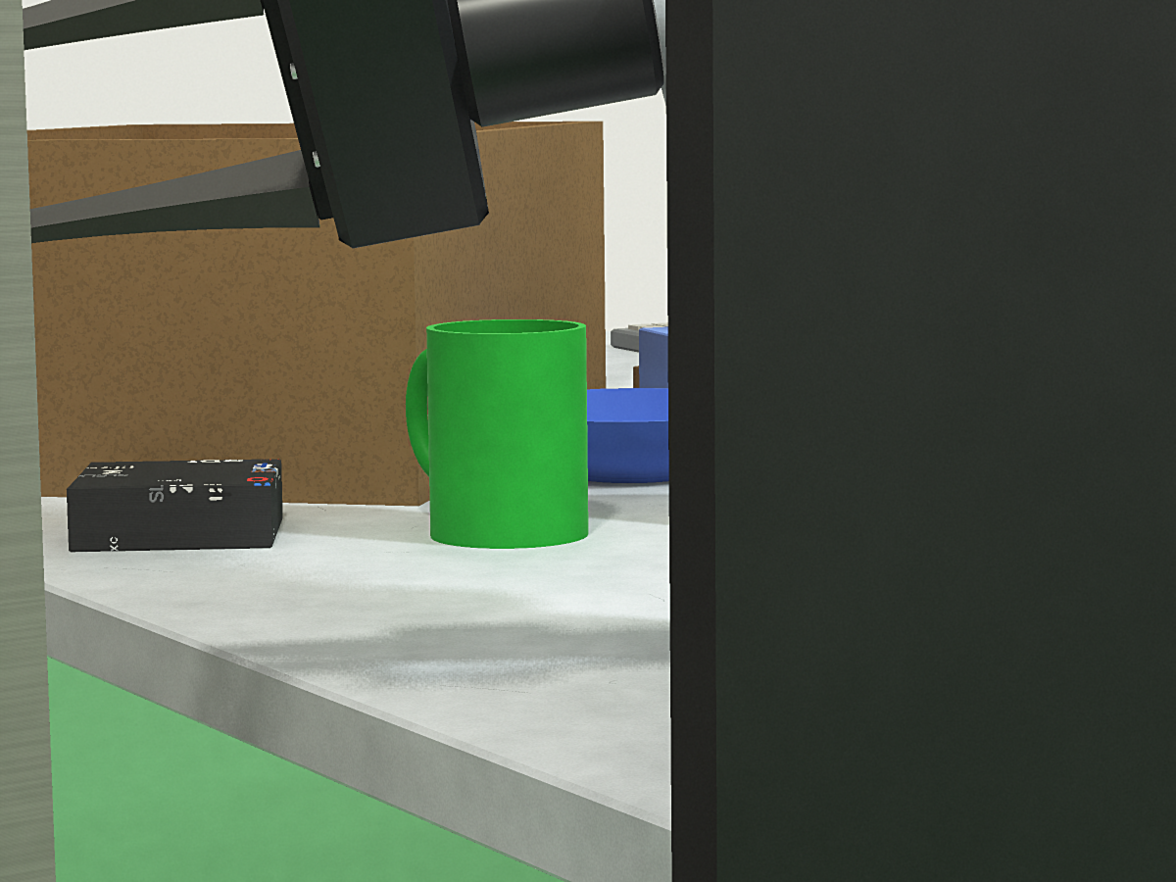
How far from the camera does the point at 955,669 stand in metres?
0.73

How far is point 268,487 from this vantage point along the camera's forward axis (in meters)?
1.16

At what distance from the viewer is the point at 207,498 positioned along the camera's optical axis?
1.16m

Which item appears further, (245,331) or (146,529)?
(245,331)

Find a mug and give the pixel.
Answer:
[503, 431]

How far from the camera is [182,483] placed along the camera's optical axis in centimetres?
116.1

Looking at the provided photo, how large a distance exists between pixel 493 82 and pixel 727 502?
195 millimetres

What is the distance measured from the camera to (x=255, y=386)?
128.2 centimetres

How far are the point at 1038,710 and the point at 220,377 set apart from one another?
618 millimetres

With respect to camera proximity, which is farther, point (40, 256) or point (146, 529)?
point (40, 256)

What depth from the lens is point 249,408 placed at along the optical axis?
1284 mm

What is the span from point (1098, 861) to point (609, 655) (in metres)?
0.22

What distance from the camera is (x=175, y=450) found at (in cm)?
129.5

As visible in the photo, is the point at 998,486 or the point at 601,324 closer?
the point at 998,486

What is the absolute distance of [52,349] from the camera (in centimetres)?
130.2

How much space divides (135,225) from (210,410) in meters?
0.43

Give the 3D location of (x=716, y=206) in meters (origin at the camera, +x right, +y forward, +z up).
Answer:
(0.032, 0.675, 0.058)

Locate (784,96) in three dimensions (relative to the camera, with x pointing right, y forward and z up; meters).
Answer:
(0.049, 0.683, 0.086)
